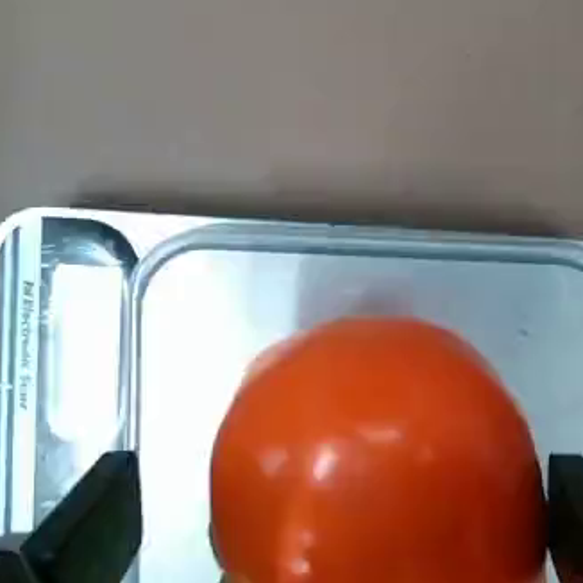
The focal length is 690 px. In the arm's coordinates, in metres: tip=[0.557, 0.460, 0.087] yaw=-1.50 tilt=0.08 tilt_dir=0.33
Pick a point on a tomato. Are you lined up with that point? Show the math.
Tomato: pixel (376, 473)
Going straight down, the gripper lands at: (348, 460)
Error right in the picture ≈ 0.008 m
Error up in the picture ≈ 0.010 m
Picture right, in the arm's axes = (cos(yaw), sin(yaw)) = (cos(-1.50), sin(-1.50)) = (0.071, -0.997)
Picture up, in the arm's axes = (-sin(yaw), cos(yaw)) = (0.997, 0.071)
Move = error right * picture right + error up * picture up = 0.008 * (0.071, -0.997) + 0.010 * (0.997, 0.071) = (0.011, -0.007) m
Target = tip + move = (0.557, 0.460) + (0.011, -0.007) = (0.568, 0.453) m
Distance to move = sqrt(0.011^2 + (-0.007)^2) = 0.013 m
Lined up (within 0.02 m)? 0.013 < 0.02, so yes
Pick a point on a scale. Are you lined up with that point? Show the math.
Scale: pixel (567, 322)
Going straight down, the gripper lands at: (348, 460)
Error right in the picture ≈ 0.062 m
Error up in the picture ≈ 0.022 m
Picture right, in the arm's axes = (cos(yaw), sin(yaw)) = (cos(-1.50), sin(-1.50)) = (0.071, -0.997)
Picture up, in the arm's axes = (-sin(yaw), cos(yaw)) = (0.997, 0.071)
Move = error right * picture right + error up * picture up = 0.062 * (0.071, -0.997) + 0.022 * (0.997, 0.071) = (0.026, -0.060) m
Target = tip + move = (0.557, 0.460) + (0.026, -0.060) = (0.583, 0.400) m
Distance to move = sqrt(0.026^2 + (-0.060)^2) = 0.065 m
Lined up (within 0.02 m)? 0.065 >= 0.02, so no
